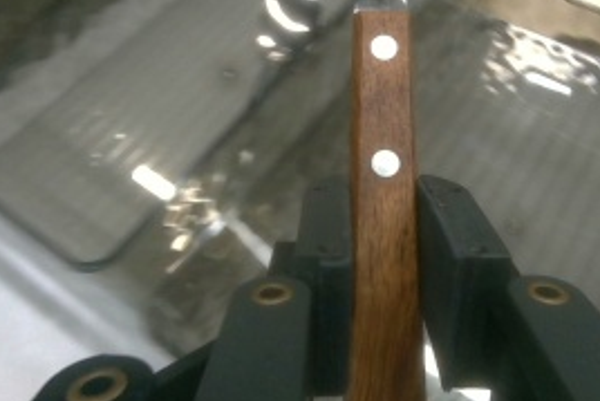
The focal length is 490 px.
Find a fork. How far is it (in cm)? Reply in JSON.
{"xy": [383, 227], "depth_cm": 8.5}
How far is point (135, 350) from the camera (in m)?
0.204
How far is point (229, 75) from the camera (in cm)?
28.3
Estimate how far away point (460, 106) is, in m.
0.267
